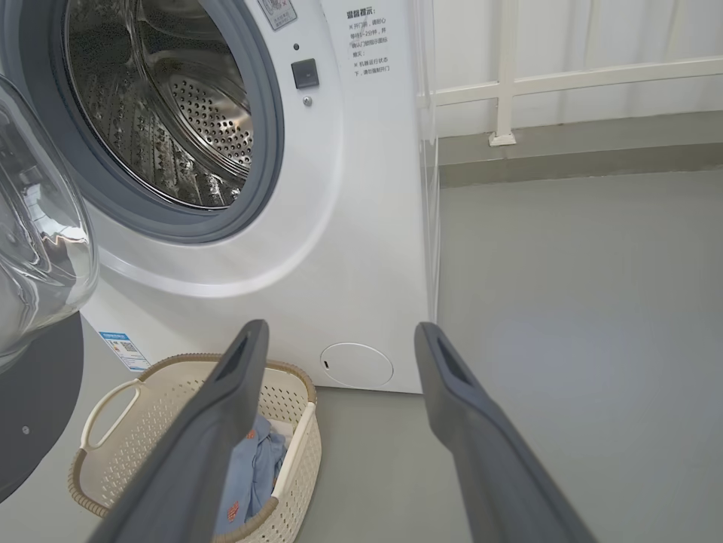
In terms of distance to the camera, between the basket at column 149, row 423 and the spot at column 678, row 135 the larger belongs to the spot at column 678, row 135.
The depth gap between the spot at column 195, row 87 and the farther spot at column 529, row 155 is 37.6 centimetres.
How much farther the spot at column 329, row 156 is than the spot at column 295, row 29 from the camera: 6.2 centimetres.
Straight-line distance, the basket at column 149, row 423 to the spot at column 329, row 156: 44.1 centimetres.
